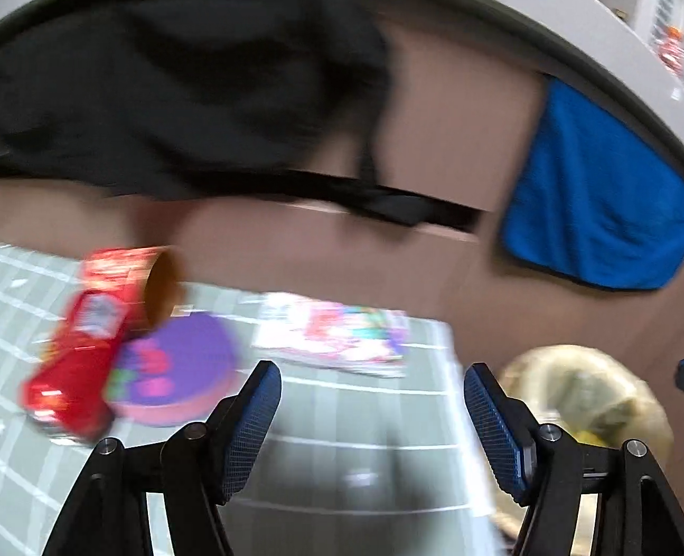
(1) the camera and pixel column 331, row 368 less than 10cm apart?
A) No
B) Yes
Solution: A) No
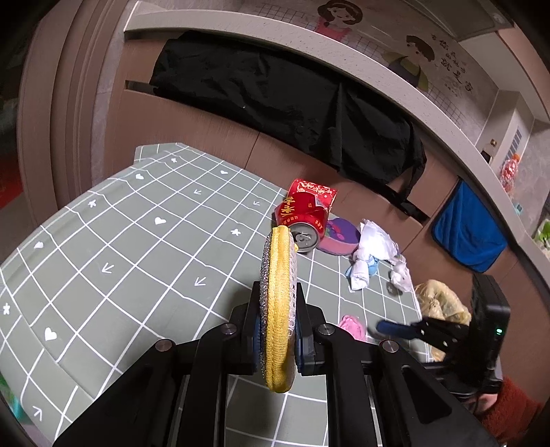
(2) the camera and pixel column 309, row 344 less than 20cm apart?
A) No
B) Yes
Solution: B) Yes
